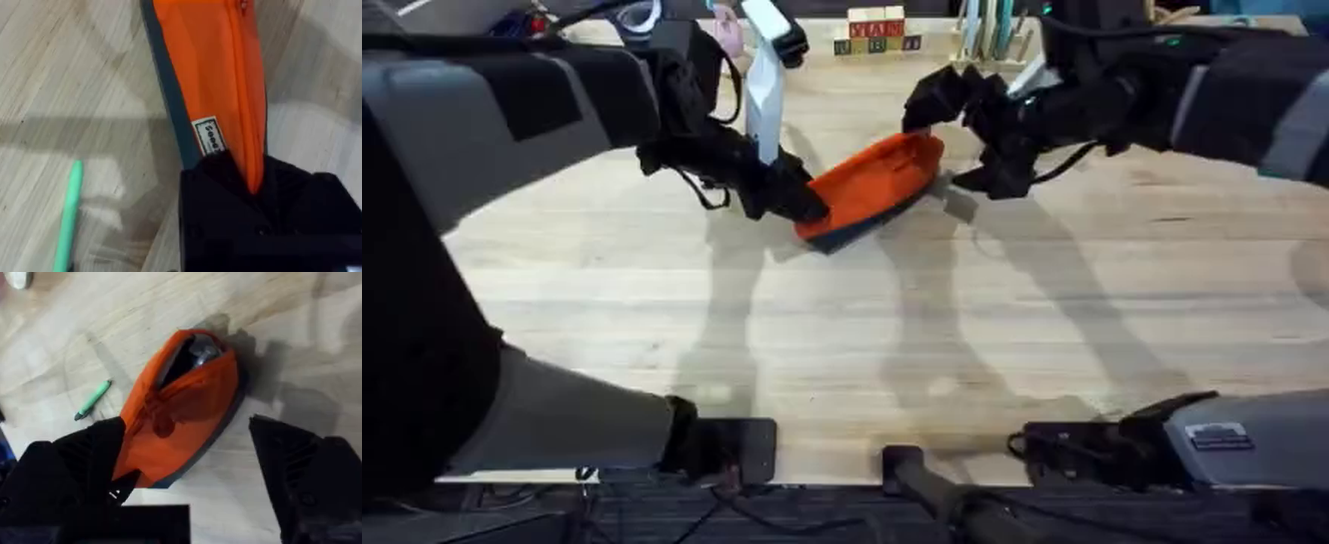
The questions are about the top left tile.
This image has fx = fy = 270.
Operator: Is the spot at pixel (335,34) at a shallower depth than the spot at pixel (106,35)? Write 1 for yes and 0 for no.
Robot: 0
Operator: Estimate the distance between the camera and the spot at pixel (99,58). No need to be exact.
Robot: Approximately 0.23 meters.
Operator: Estimate the true distance between the spot at pixel (106,35) and the green pen at (66,221). No need to be exact.
Robot: Approximately 0.16 meters.
Operator: From the camera's point of view, which is nearer: the spot at pixel (262,54) or the green pen at (66,221)?
Robot: The green pen at (66,221).
Operator: Is the spot at pixel (160,39) less than 0.1 meters away from where the picture was taken? Write 1 for yes and 0 for no.
Robot: 0
Operator: Straight-line distance, the spot at pixel (99,58) to the spot at pixel (133,46)? No need to be exact.
Robot: Approximately 0.03 meters.
